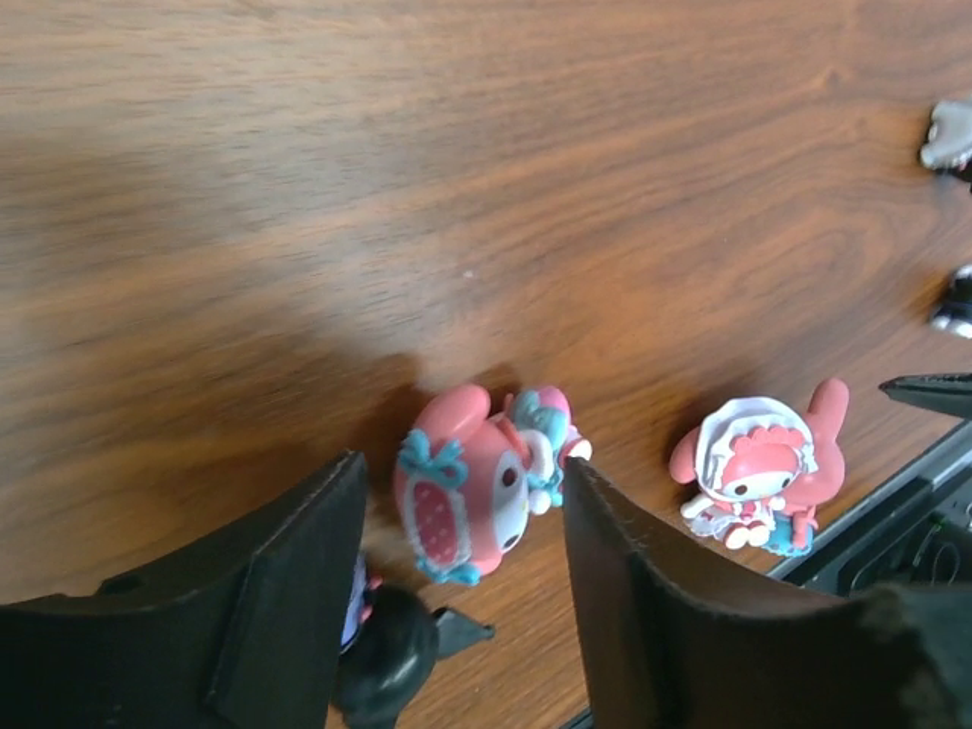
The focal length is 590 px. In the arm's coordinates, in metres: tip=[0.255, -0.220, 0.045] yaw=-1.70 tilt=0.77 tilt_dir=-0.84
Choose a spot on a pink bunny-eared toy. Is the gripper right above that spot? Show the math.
Pink bunny-eared toy: pixel (467, 462)
Spot straight below the gripper: (463, 467)
Error right in the image: about 0.001 m
Error up in the image: about 0.001 m
Image right, in the arm's axes = (cos(yaw), sin(yaw)) = (cos(-1.70), sin(-1.70)) = (-0.129, -0.992)
Image up, in the arm's axes = (-sin(yaw), cos(yaw)) = (0.992, -0.129)
Move = error right * image right + error up * image up = 0.001 * (-0.129, -0.992) + 0.001 * (0.992, -0.129) = (0.001, -0.001) m
Goal = tip + move = (0.255, -0.220) + (0.001, -0.001) = (0.256, -0.221) m
Distance to move = sqrt(0.001^2 + (-0.001)^2) = 0.001 m
Lined up (within 0.02 m)? 0.001 < 0.02, so yes
